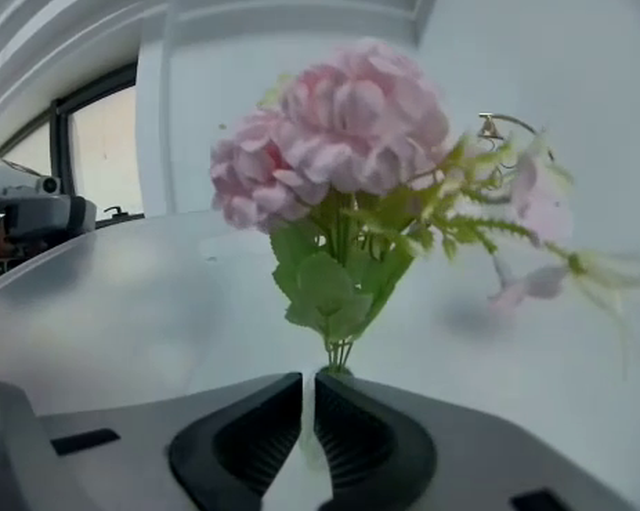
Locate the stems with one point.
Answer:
[336,352]

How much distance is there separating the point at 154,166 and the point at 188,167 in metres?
0.133

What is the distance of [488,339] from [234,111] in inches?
38.67

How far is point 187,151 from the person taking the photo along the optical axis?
64.6cm

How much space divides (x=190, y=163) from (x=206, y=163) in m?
0.067

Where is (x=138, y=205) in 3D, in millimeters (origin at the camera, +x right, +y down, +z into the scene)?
(-1008, -307, 927)

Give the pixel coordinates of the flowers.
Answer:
(349,134)

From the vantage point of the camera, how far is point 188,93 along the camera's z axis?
1.899 feet

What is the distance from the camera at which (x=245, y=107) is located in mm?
630

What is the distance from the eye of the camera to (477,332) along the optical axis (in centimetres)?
37.8

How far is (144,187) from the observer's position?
62.5cm

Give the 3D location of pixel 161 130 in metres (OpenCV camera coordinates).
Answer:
(-0.560, -0.468, 0.580)

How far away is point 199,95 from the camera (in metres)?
0.590

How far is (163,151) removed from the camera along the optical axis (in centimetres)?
61.1

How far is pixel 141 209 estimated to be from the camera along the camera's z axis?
36.88 inches

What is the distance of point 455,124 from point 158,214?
104.2 centimetres
